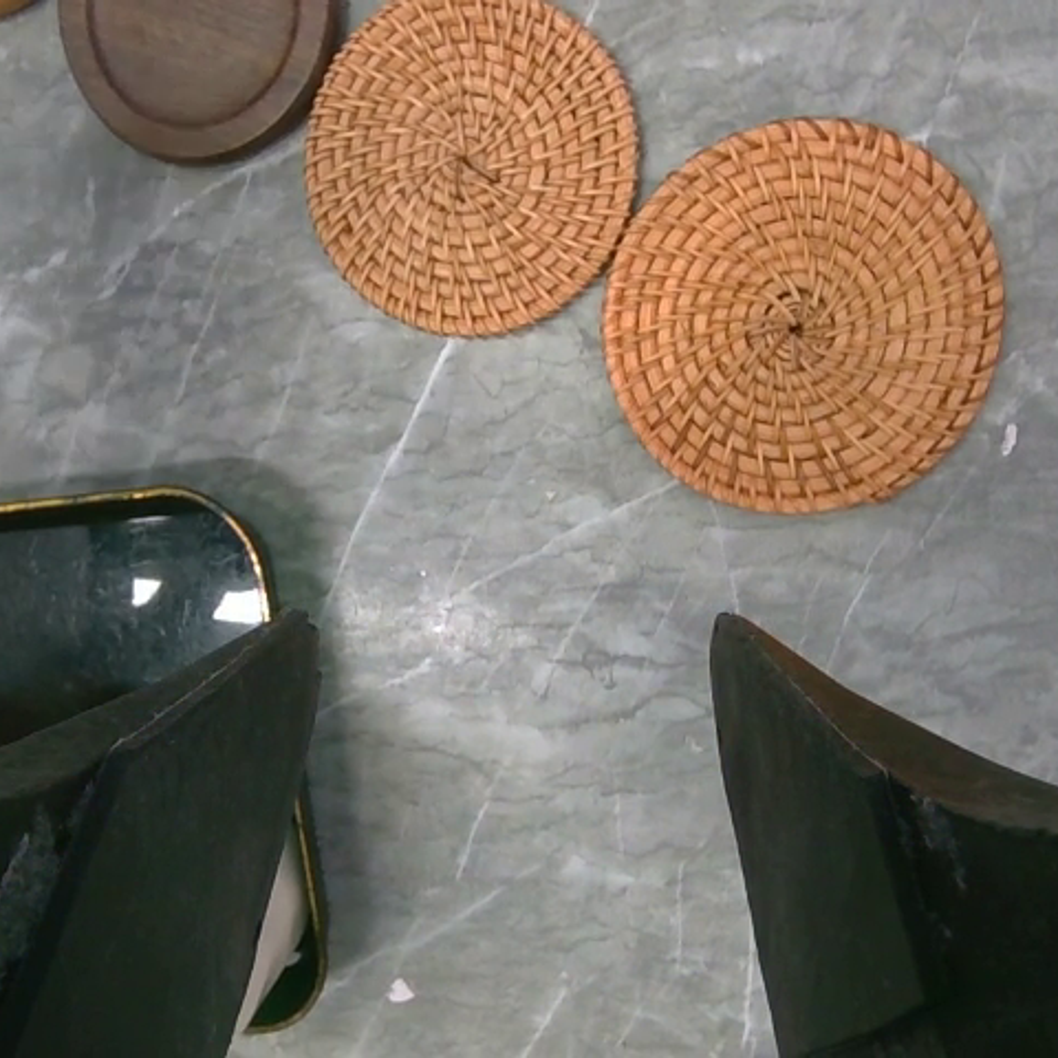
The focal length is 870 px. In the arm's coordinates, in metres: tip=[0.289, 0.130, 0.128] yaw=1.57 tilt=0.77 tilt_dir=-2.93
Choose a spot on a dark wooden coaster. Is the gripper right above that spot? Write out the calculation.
Dark wooden coaster: at (190, 78)
Spot straight below the gripper: (608, 540)
Gap right in the picture ≈ -0.126 m
Gap up in the picture ≈ 0.138 m
Picture right, in the arm's axes = (cos(yaw), sin(yaw)) = (cos(1.57), sin(1.57)) = (0.001, 1.000)
Picture up, in the arm's axes = (-sin(yaw), cos(yaw)) = (-1.000, 0.001)
Move = gap right × picture right + gap up × picture up = -0.126 × (0.001, 1.000) + 0.138 × (-1.000, 0.001) = (-0.138, -0.126) m
Goal = tip + move = (0.289, 0.130) + (-0.138, -0.126) = (0.151, 0.004) m
Length of the move = √((-0.138)² + (-0.126)²) = 0.187 m
Lined up (within 0.02 m)? 0.187 ≥ 0.02, so no
